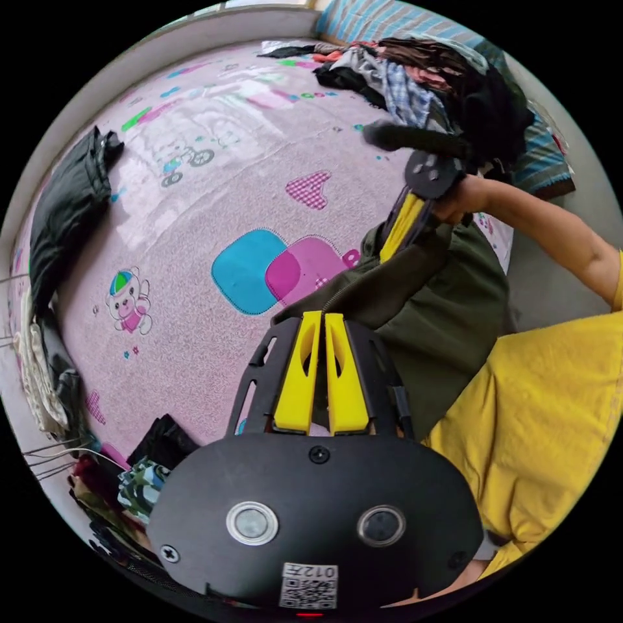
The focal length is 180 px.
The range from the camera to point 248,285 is 273 mm.
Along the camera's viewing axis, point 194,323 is 253 mm out.
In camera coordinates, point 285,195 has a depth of 282 mm.
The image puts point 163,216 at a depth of 234 mm.
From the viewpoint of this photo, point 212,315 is 261 mm away.
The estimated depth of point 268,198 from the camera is 277 mm.
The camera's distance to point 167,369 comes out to 241 mm.
